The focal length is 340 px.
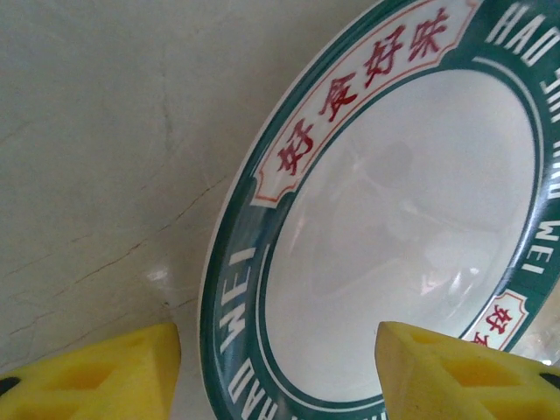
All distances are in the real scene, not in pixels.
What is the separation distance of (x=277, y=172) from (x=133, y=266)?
0.043 meters

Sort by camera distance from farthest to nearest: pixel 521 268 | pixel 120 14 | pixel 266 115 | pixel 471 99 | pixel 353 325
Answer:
pixel 521 268 > pixel 353 325 > pixel 471 99 > pixel 266 115 > pixel 120 14

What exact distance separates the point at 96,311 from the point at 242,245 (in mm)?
40

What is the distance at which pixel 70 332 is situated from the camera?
0.272 feet

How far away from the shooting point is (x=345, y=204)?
4.18 inches

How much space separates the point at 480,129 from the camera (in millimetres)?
121

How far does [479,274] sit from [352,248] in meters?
0.085

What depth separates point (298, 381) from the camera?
0.124 m

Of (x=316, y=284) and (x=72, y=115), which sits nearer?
(x=72, y=115)

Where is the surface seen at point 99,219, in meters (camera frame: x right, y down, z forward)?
(-0.040, 0.002, 0.077)

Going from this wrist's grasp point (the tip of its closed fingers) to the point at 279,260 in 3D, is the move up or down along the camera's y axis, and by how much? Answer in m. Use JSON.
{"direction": "up", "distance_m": 0.021}

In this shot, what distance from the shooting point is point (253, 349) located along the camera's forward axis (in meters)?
0.100

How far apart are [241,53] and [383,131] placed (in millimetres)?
47

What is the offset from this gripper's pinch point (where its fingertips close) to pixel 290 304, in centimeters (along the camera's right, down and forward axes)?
(0.4, -0.5, 1.8)

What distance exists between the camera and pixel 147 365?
72 mm

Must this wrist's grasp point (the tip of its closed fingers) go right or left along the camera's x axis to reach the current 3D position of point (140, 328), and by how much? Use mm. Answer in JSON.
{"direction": "left", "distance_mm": 37}

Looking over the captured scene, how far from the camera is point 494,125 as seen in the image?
0.122 m

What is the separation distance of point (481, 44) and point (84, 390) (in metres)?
0.130

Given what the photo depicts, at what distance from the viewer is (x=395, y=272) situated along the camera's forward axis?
0.132m

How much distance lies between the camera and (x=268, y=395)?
11.0 cm

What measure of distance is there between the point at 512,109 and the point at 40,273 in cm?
15.3

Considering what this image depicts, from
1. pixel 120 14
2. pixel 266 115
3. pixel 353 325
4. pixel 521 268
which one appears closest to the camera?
pixel 120 14

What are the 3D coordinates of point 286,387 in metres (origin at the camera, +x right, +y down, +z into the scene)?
(0.004, 0.061, 0.118)

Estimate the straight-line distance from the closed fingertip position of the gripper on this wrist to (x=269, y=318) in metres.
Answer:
0.012

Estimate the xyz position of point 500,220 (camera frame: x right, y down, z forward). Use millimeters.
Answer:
(100, 4, 152)

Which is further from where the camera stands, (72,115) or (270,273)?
(270,273)
